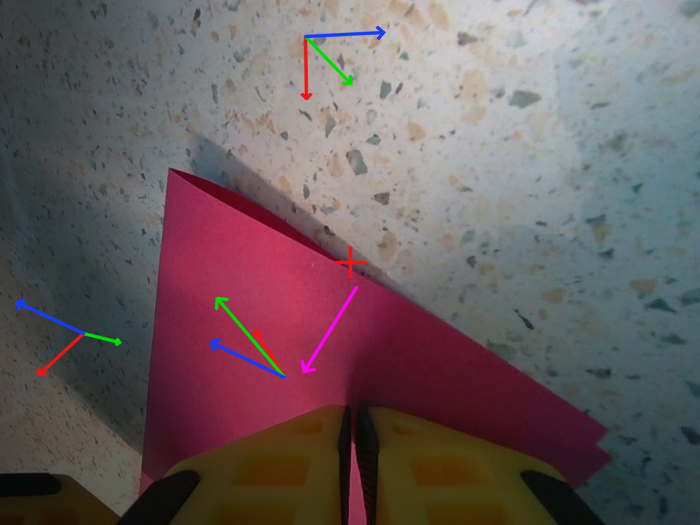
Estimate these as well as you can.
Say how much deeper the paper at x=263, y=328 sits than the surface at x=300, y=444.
2.7 cm
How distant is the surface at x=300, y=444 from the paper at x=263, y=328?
3.3 cm
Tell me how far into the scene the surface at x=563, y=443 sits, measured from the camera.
6.8 cm
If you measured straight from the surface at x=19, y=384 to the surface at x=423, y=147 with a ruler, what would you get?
24.2 cm
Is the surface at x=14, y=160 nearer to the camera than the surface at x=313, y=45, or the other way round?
The surface at x=313, y=45
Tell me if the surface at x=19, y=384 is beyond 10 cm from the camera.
Yep
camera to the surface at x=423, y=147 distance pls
6.8 cm
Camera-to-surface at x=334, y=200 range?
7.9 cm
